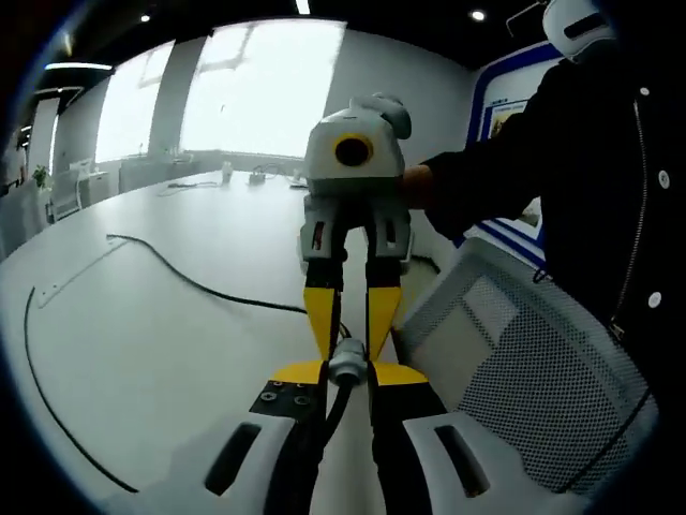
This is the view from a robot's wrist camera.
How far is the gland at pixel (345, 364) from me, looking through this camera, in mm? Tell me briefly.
Somewhere near 114 mm.
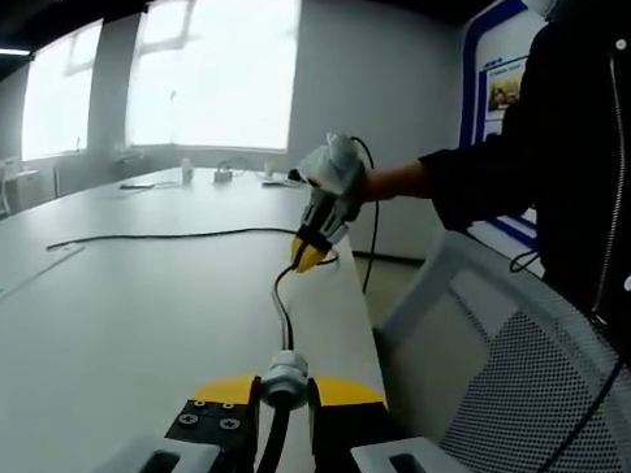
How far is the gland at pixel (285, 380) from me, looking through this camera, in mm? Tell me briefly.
Somewhere near 109 mm.
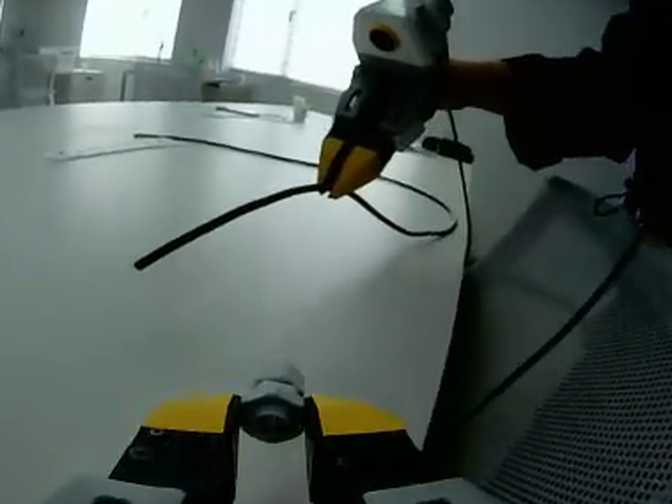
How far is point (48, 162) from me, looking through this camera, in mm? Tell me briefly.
Somewhere near 443 mm.
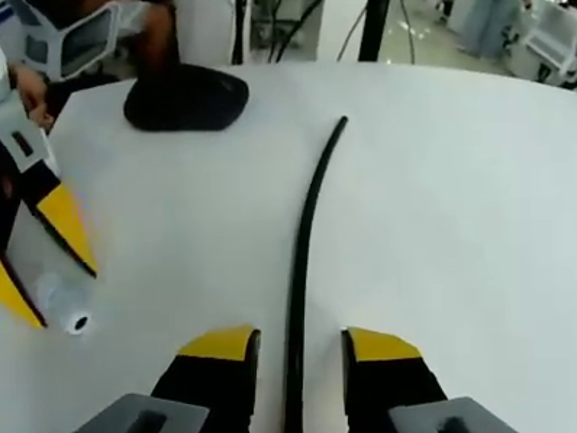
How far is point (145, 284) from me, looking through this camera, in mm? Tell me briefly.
Somewhere near 139 mm.
